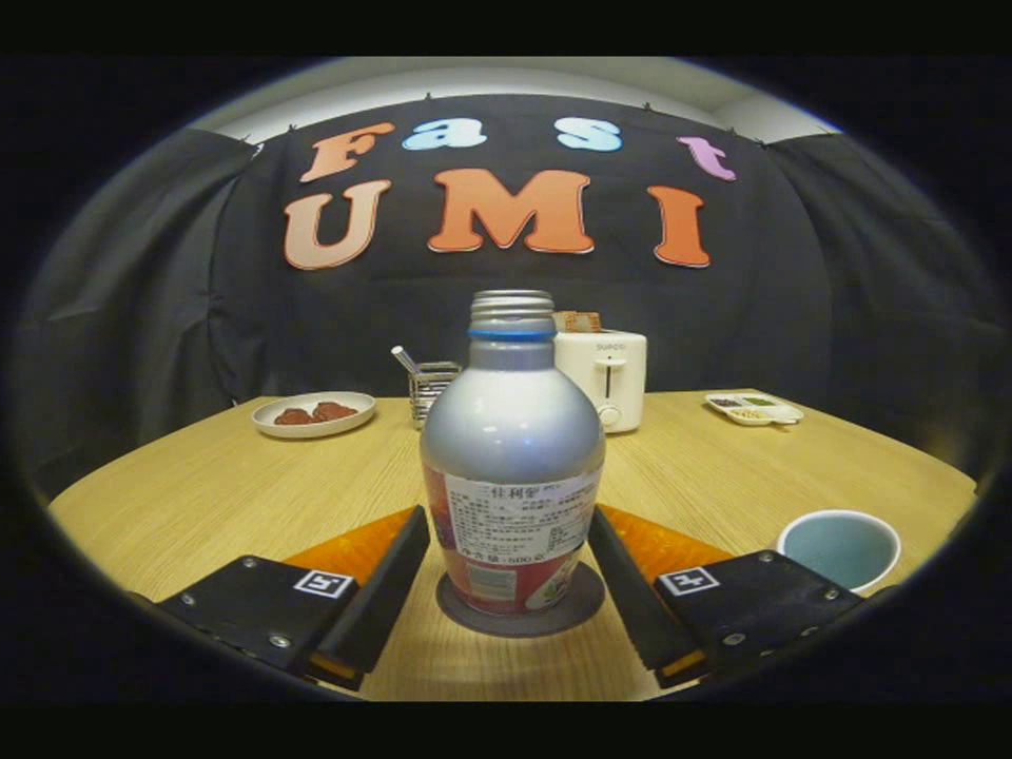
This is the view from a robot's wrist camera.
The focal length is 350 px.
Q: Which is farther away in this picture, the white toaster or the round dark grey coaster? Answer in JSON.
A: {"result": "white toaster"}
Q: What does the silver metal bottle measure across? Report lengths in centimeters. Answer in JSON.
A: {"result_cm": 6.1}
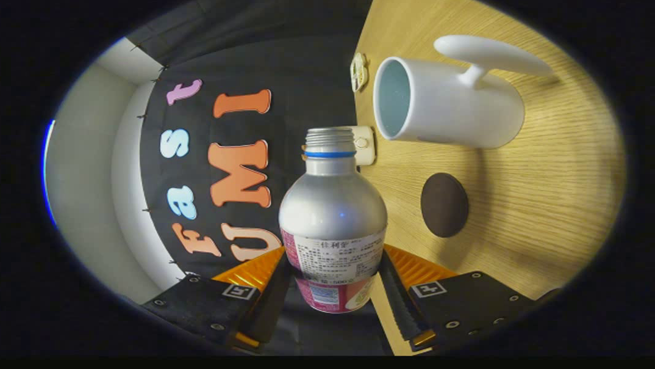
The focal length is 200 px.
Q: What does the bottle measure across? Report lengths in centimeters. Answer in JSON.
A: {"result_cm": 6.1}
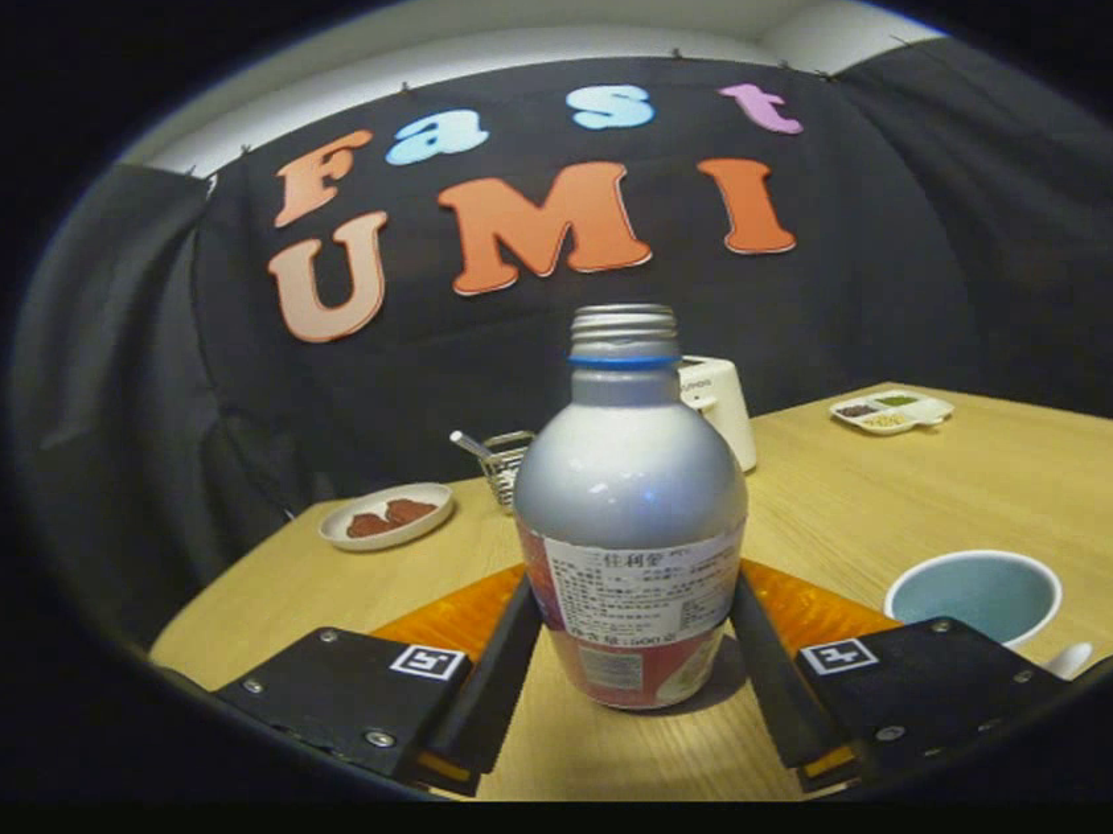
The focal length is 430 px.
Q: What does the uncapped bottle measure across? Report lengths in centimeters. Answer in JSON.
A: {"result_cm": 6.0}
